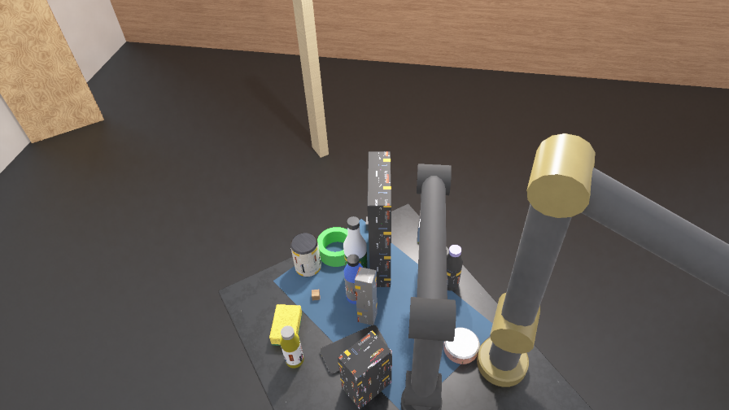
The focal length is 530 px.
Would you say the point at <344, 246> sits under 6 ft away from the camera?
Yes.
Give me the range from the camera to the box at pixel <380, 215>.
4.1 ft.
The box at pixel <380, 215> and the bottle at pixel <291, 347>: distance?
1.2 ft.
